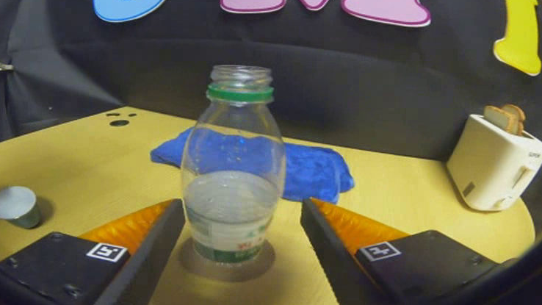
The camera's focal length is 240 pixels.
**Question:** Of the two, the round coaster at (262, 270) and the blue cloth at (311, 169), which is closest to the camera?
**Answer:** The round coaster sits closer.

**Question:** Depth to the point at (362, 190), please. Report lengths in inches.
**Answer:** It's 14.3 in away.

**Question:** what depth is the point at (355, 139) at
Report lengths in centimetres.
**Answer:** About 48.3 cm from the camera.

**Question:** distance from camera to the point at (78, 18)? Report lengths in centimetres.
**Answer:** The point at (78, 18) sits about 41.3 cm away.

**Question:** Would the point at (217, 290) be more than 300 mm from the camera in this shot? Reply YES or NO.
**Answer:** NO.

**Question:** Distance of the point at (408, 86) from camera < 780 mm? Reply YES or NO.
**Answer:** YES.

